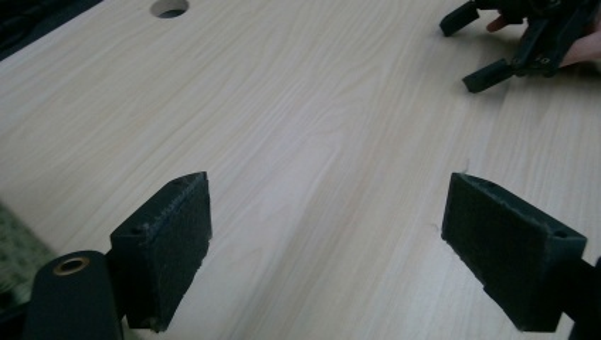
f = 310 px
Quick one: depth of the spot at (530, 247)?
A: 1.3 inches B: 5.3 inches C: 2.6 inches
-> C
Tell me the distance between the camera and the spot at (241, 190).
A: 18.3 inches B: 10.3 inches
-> B
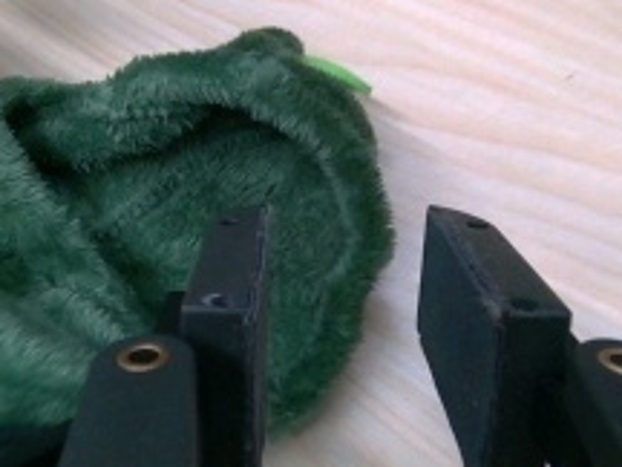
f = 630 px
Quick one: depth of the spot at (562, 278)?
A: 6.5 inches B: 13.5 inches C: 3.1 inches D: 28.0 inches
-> A
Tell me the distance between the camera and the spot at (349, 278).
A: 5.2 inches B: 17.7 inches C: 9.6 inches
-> A
